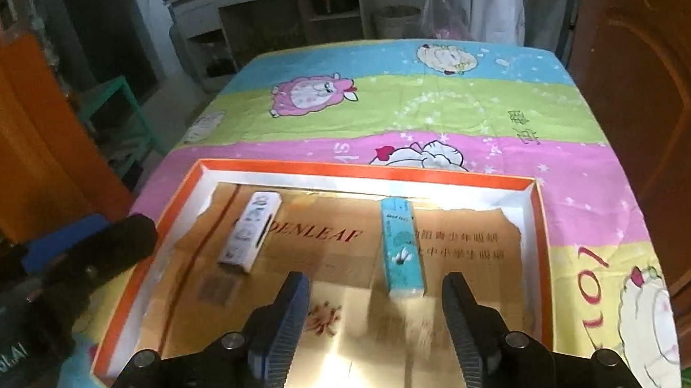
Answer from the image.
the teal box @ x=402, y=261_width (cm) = 2.3
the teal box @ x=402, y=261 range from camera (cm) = 20.1
